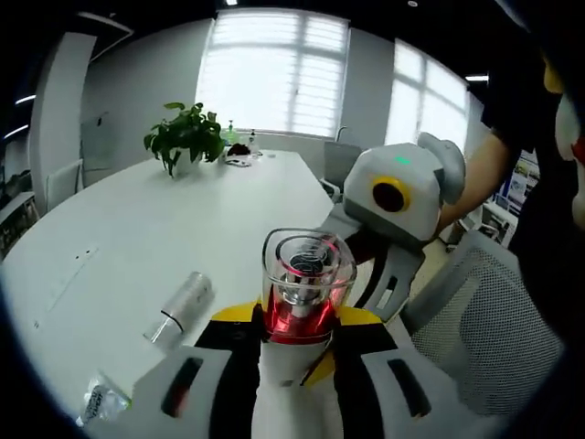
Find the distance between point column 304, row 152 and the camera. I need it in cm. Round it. Looks like 223 centimeters.
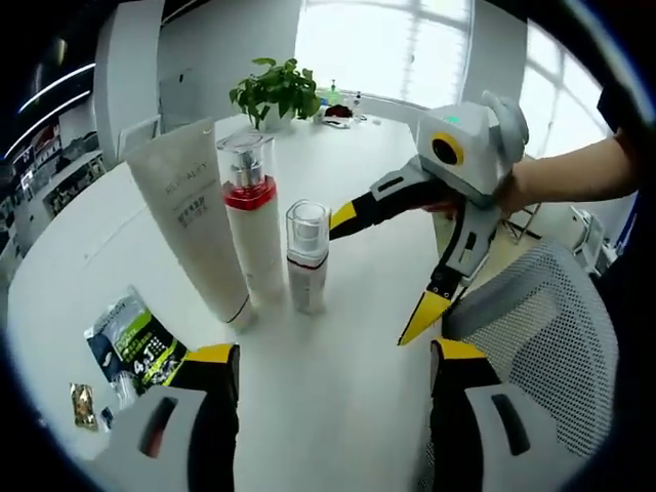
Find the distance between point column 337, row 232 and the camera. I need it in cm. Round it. Looks like 21 centimeters.
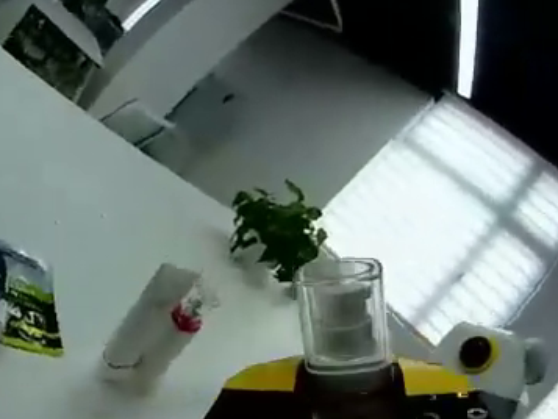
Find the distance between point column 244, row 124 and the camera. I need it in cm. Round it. Looks like 338 centimeters.
